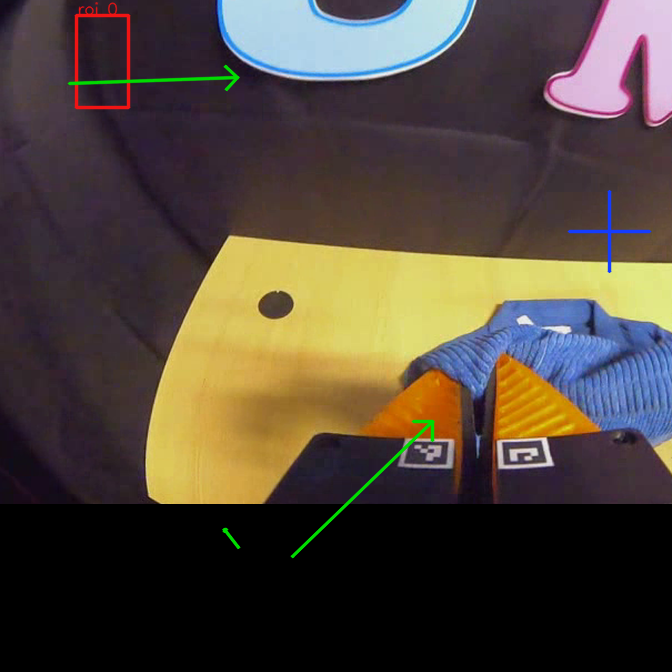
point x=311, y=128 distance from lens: 43.0 cm
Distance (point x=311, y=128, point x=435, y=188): 19.3 cm
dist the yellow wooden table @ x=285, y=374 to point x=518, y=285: 39.8 cm
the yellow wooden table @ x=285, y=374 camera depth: 46.0 cm
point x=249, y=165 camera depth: 50.8 cm
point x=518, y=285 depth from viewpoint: 52.7 cm
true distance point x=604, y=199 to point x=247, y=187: 54.9 cm
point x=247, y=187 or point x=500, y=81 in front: point x=500, y=81
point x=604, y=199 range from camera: 40.0 cm
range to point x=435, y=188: 46.5 cm
